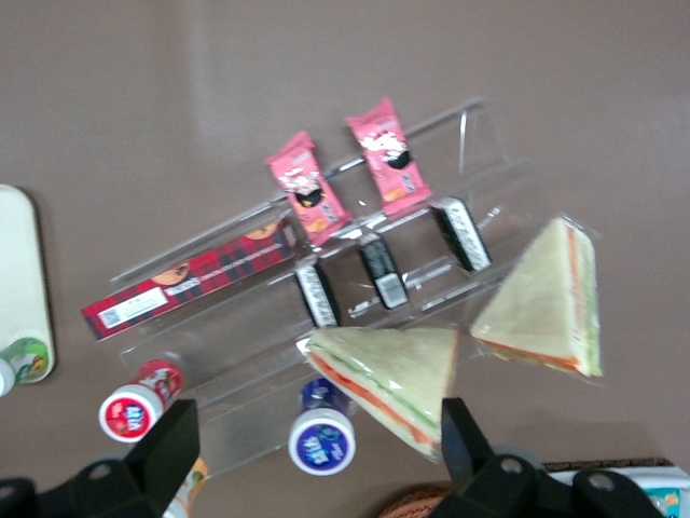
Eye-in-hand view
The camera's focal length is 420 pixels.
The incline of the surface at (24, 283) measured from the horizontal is 1°.
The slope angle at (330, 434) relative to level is 8°.
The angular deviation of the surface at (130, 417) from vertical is 88°.
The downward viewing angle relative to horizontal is 80°.
